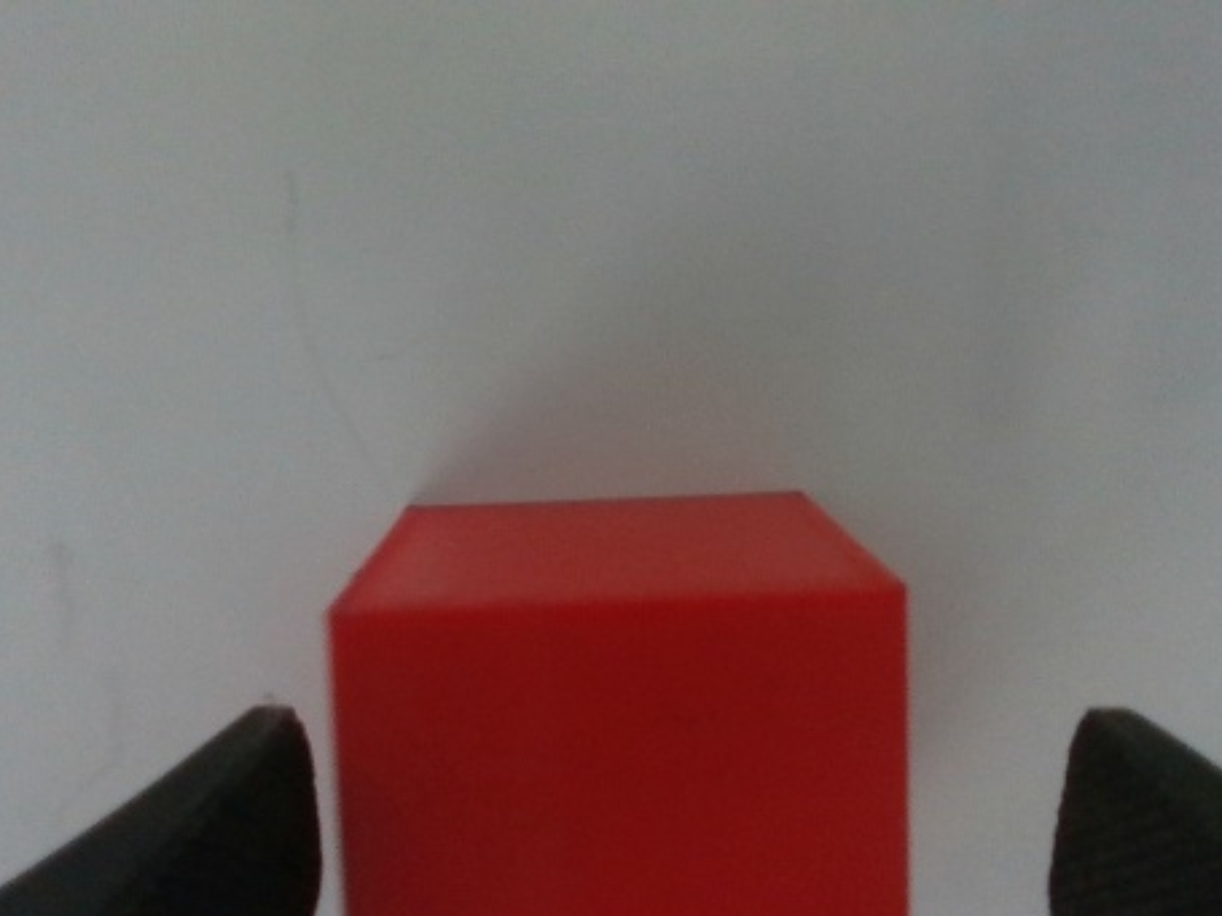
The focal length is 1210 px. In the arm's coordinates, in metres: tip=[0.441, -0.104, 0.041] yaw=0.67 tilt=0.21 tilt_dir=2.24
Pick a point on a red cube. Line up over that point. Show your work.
Red cube: at (624, 659)
Where the gripper would land: (688, 805)
Gap right in the image ≈ -0.006 m
Gap up in the image ≈ 0.019 m
Image right, in the arm's axes = (cos(yaw), sin(yaw)) = (cos(0.67), sin(0.67)) = (0.784, 0.621)
Image up, in the arm's axes = (-sin(yaw), cos(yaw)) = (-0.621, 0.784)
Move = gap right × image right + gap up × image up = -0.006 × (0.784, 0.621) + 0.019 × (-0.621, 0.784) = (-0.017, 0.011) m
New position = tip + move = (0.441, -0.104) + (-0.017, 0.011) = (0.424, -0.093) m
Length of the move = √((-0.017)² + 0.011²) = 0.02025 m
Lined up already (within 0.02 m)? 0.02025 ≥ 0.02, so no
